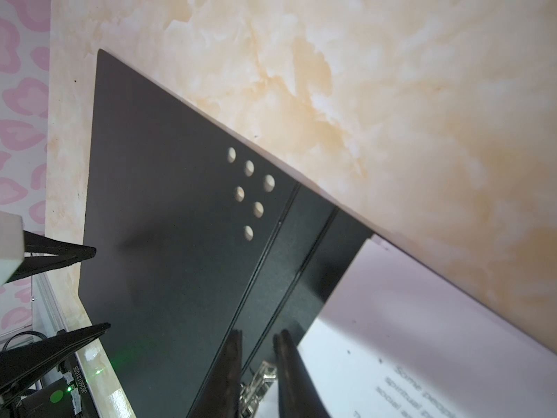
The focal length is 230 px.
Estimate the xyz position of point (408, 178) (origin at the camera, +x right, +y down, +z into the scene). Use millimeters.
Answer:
(46, -10, 89)

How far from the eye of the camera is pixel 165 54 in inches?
6.07

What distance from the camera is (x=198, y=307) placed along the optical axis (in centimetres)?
16.1

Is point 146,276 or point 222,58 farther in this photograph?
point 146,276

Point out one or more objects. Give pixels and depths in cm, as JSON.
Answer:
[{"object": "metal clip", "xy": [257, 375], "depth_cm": 13.6}]

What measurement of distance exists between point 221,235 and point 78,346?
0.170 meters

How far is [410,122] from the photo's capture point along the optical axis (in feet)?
0.285

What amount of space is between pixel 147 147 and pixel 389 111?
0.168 m

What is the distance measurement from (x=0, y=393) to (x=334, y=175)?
239 millimetres

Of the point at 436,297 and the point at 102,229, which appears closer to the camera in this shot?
the point at 436,297

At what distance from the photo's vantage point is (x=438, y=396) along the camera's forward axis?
3.54 inches

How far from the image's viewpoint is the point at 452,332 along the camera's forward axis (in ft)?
0.283

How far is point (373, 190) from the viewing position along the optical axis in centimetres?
9.5

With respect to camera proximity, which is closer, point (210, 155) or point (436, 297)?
point (436, 297)

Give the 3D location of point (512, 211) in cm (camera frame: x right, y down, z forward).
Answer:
(6.9, 0.1, 7.6)

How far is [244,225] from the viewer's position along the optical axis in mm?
131

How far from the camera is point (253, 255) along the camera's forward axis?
12.9 centimetres

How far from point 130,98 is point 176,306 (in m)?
0.162
